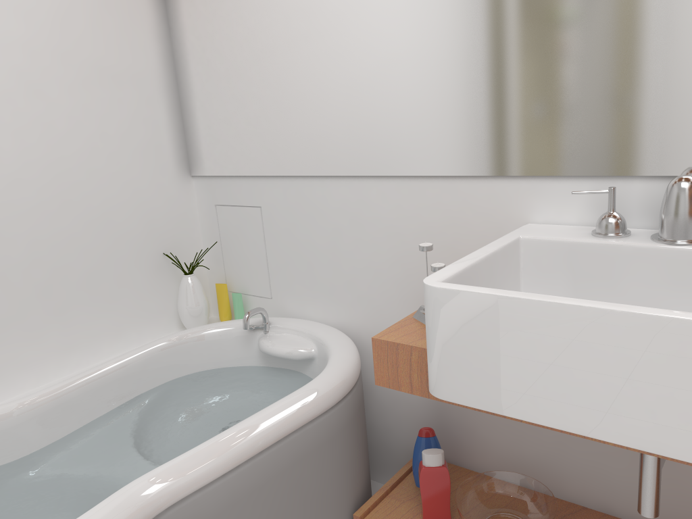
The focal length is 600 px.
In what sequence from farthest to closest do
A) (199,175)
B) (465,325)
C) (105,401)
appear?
(199,175), (105,401), (465,325)

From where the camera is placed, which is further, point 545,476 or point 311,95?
point 311,95

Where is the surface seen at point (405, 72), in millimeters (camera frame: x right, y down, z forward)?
(158, -493, 1582)

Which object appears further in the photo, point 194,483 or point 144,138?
point 144,138

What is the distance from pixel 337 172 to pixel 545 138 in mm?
633

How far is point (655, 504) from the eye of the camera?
3.97 ft

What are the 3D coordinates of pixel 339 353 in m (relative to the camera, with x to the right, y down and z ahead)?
(-0.02, 0.27, 1.70)

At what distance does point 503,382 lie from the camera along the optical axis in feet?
3.32

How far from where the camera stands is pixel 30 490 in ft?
4.60

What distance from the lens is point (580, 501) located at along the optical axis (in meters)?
1.59

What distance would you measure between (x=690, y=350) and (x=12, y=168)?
1.74m

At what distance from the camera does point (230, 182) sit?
6.94ft

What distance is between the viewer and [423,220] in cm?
167

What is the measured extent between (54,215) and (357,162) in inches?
37.1

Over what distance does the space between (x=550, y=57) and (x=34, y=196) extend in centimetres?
148

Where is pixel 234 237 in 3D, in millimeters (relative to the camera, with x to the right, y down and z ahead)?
(-403, -80, 2173)

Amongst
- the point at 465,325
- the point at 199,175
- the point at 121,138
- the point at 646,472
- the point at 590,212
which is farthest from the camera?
the point at 199,175

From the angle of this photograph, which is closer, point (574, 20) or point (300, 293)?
point (574, 20)

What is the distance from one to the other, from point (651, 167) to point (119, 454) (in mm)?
1439

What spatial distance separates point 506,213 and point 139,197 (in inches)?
49.1

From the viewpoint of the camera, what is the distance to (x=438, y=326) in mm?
1064

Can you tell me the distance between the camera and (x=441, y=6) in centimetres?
148

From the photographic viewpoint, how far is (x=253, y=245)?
6.96ft
